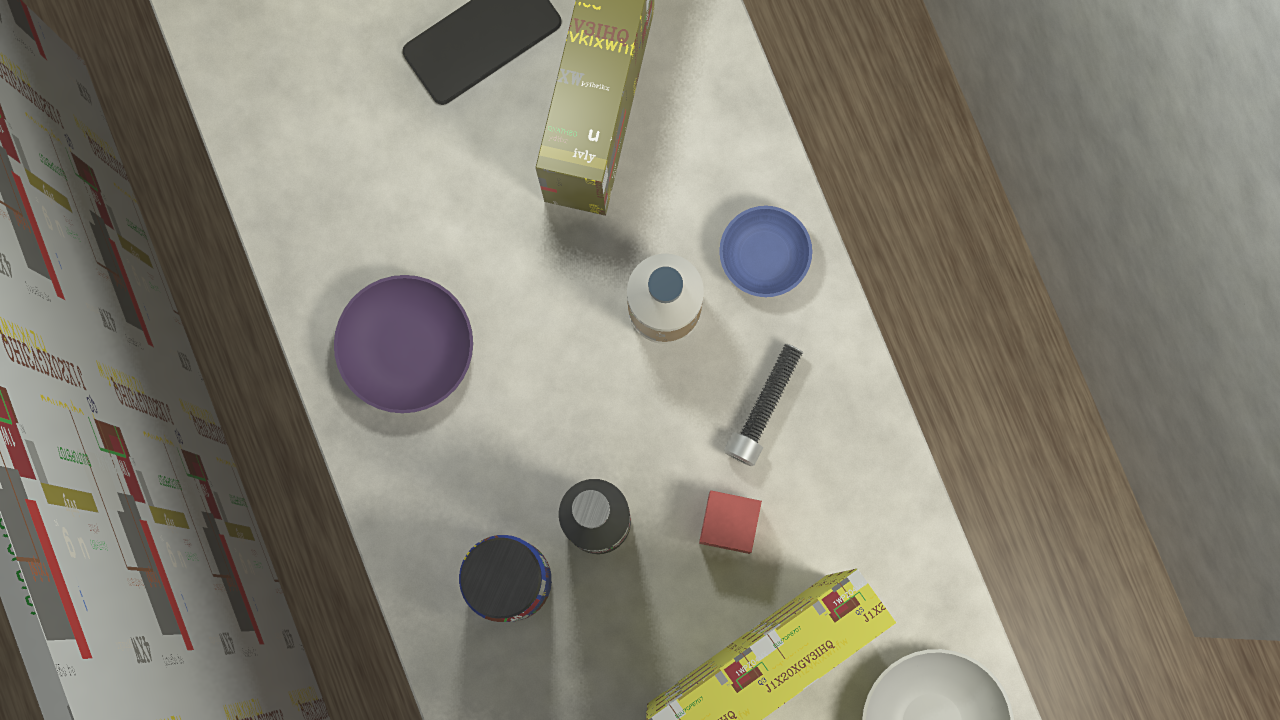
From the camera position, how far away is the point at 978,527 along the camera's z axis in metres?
2.57

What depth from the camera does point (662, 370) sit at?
1.91 meters

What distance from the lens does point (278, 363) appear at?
259.8cm

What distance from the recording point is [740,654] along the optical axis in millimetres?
1596

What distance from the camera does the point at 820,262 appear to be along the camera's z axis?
192.4 cm

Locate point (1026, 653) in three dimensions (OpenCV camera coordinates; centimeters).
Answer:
(47.3, 35.9, 255.0)

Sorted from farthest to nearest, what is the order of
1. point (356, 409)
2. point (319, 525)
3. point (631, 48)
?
point (319, 525)
point (356, 409)
point (631, 48)

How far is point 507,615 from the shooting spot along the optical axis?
5.759 ft

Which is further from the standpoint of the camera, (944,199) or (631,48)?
(944,199)

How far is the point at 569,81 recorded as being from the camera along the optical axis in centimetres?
179.2

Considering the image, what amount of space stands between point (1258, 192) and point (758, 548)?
53.6cm

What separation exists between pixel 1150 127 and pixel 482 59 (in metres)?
0.63

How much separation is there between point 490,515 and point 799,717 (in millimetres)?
334

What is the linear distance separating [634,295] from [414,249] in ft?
0.78

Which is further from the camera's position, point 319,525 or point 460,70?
point 319,525

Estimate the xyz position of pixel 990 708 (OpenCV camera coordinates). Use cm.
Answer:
(31.2, 31.1, 185.6)

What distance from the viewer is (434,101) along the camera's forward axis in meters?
1.95
